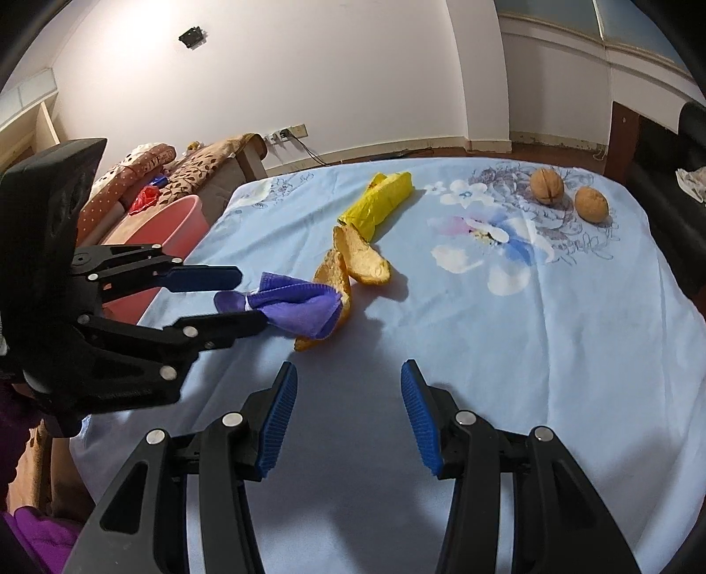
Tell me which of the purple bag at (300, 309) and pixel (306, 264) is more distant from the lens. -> pixel (306, 264)
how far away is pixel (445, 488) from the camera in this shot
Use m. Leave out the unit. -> 0.098
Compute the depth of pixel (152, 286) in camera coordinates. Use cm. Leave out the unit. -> 14.5
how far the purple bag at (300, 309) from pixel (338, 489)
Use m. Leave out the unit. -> 0.101
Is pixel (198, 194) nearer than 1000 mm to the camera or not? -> yes
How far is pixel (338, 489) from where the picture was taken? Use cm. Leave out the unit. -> 11.0
